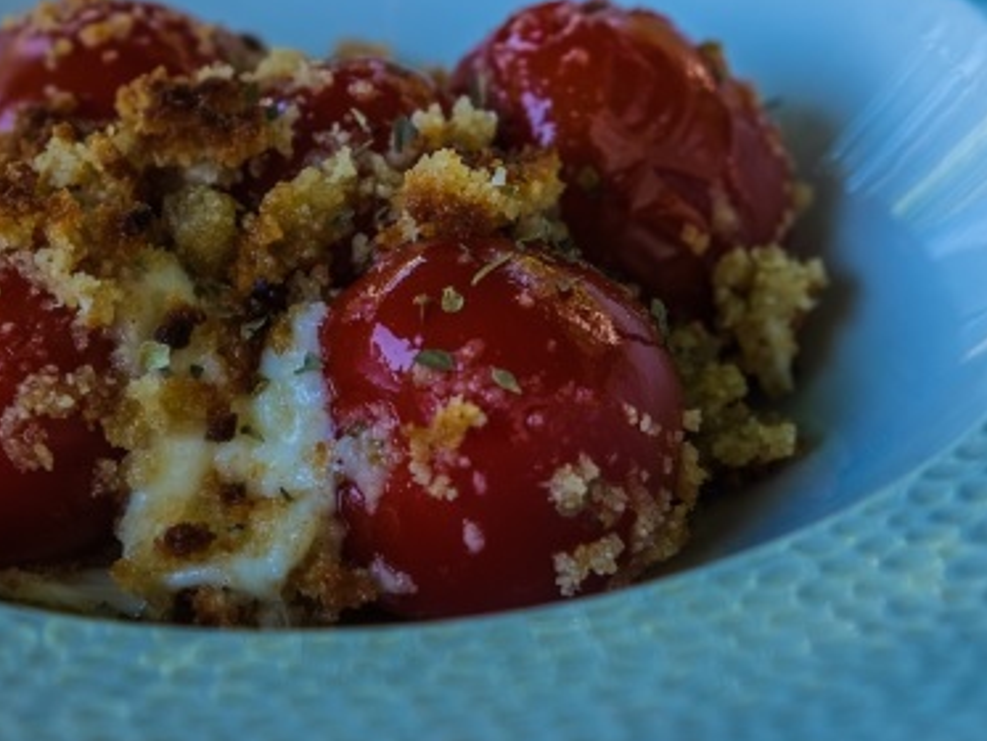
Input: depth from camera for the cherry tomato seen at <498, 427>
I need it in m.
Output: approx. 0.275 m
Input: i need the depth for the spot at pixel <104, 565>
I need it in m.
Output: approx. 0.294 m
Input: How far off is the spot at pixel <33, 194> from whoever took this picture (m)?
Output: approx. 0.292 m
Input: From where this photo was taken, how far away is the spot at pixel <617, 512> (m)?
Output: approx. 0.278 m
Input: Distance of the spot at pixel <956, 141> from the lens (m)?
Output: approx. 0.317 m
